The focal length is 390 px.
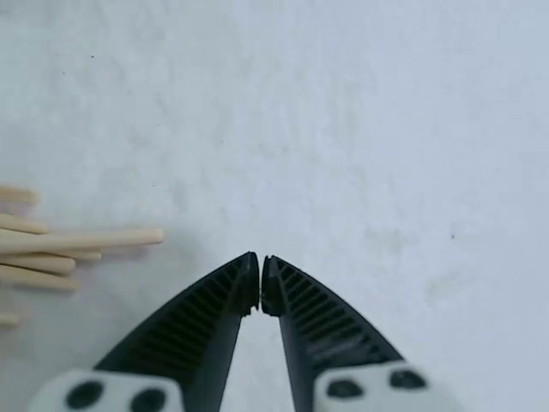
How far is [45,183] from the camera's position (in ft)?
0.46

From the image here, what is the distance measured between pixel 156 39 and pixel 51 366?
13.5cm

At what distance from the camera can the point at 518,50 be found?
10.61 inches

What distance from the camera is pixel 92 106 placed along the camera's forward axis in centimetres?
15.3

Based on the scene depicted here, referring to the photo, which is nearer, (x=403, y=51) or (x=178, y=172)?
(x=178, y=172)

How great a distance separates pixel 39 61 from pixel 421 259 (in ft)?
0.66

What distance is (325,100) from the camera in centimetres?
20.4

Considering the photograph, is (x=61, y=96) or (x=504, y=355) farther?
(x=504, y=355)

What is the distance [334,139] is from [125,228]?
11.1 centimetres

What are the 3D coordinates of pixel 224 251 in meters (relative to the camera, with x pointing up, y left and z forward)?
(-0.019, 0.025, 0.165)

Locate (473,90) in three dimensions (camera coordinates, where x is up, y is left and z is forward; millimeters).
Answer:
(74, -121, 247)

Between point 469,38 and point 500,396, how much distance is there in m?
0.22

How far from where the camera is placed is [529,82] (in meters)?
0.27

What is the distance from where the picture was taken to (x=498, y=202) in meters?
0.24

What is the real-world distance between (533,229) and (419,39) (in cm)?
14.0

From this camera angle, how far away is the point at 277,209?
7.19 inches

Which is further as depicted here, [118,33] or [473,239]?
[473,239]

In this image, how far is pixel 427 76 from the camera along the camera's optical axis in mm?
235

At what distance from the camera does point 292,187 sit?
18.8 cm

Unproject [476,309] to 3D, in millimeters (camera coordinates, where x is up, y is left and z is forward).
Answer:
(-58, -109, 220)

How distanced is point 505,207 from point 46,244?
0.807 ft
